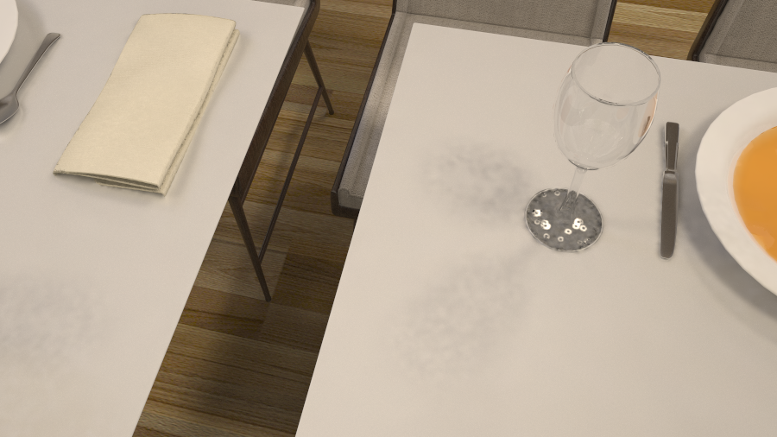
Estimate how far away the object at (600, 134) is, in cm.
74.3
